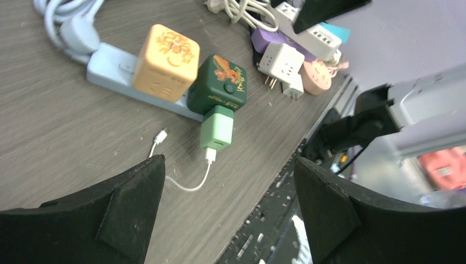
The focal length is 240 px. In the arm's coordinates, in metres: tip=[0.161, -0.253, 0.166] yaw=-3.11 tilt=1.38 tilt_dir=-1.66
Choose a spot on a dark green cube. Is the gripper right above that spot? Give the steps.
Dark green cube: pixel (218, 87)
Where the gripper would land: (154, 203)
Error right in the picture: about 0.028 m
Error up in the picture: about 0.116 m
Picture right, in the arm's axes = (cos(yaw), sin(yaw)) = (cos(-3.11), sin(-3.11)) = (-1.000, -0.032)
Picture up, in the arm's axes = (-sin(yaw), cos(yaw)) = (0.032, -1.000)
Move = error right * picture right + error up * picture up = 0.028 * (-1.000, -0.032) + 0.116 * (0.032, -1.000) = (-0.024, -0.117) m
Target = tip + move = (0.161, -0.253) + (-0.024, -0.117) = (0.137, -0.370) m
Length of the move = sqrt((-0.024)^2 + (-0.117)^2) = 0.119 m
Lined up (within 0.02 m)? 0.119 >= 0.02, so no
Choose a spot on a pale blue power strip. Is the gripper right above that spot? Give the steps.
Pale blue power strip: pixel (112, 62)
Where the gripper would land: (154, 203)
Error right in the picture: about -0.082 m
Error up in the picture: about 0.140 m
Picture right, in the arm's axes = (cos(yaw), sin(yaw)) = (cos(-3.11), sin(-3.11)) = (-1.000, -0.032)
Picture up, in the arm's axes = (-sin(yaw), cos(yaw)) = (0.032, -1.000)
Move = error right * picture right + error up * picture up = -0.082 * (-1.000, -0.032) + 0.140 * (0.032, -1.000) = (0.086, -0.137) m
Target = tip + move = (0.161, -0.253) + (0.086, -0.137) = (0.247, -0.390) m
Length of the move = sqrt(0.086^2 + (-0.137)^2) = 0.162 m
Lined up (within 0.02 m)? 0.162 >= 0.02, so no
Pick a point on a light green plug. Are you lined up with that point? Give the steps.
Light green plug: pixel (217, 119)
Where the gripper would land: (154, 203)
Error right in the picture: about 0.038 m
Error up in the picture: about 0.087 m
Picture right, in the arm's axes = (cos(yaw), sin(yaw)) = (cos(-3.11), sin(-3.11)) = (-1.000, -0.032)
Picture up, in the arm's axes = (-sin(yaw), cos(yaw)) = (0.032, -1.000)
Move = error right * picture right + error up * picture up = 0.038 * (-1.000, -0.032) + 0.087 * (0.032, -1.000) = (-0.035, -0.088) m
Target = tip + move = (0.161, -0.253) + (-0.035, -0.088) = (0.126, -0.341) m
Length of the move = sqrt((-0.035)^2 + (-0.088)^2) = 0.095 m
Lined up (within 0.02 m)? 0.095 >= 0.02, so no
